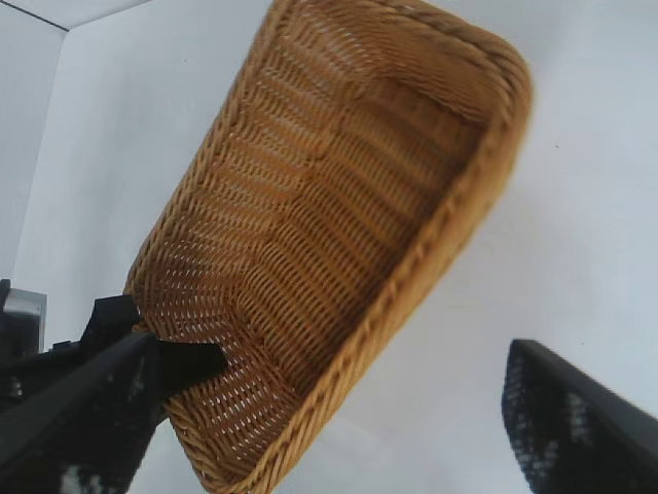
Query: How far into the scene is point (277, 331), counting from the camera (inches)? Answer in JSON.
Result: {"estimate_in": 15.5}
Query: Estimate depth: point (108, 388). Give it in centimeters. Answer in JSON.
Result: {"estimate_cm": 9.7}
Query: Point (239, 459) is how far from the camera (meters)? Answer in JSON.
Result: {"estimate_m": 0.306}
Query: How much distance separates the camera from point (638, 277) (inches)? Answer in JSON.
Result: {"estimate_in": 10.3}
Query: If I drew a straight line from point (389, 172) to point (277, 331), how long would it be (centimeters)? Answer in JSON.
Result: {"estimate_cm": 14.3}
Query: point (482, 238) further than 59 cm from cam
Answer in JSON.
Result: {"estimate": false}
